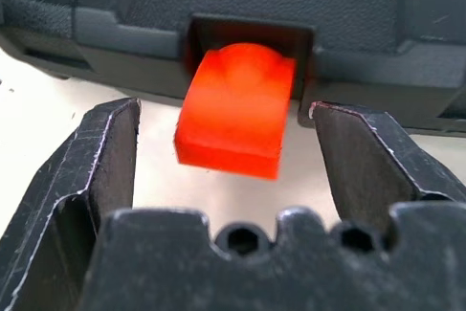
(1) How much is the width of the orange latch at (x=236, y=113)? Reply in plain English.
Solution: Roughly 0.028 m.
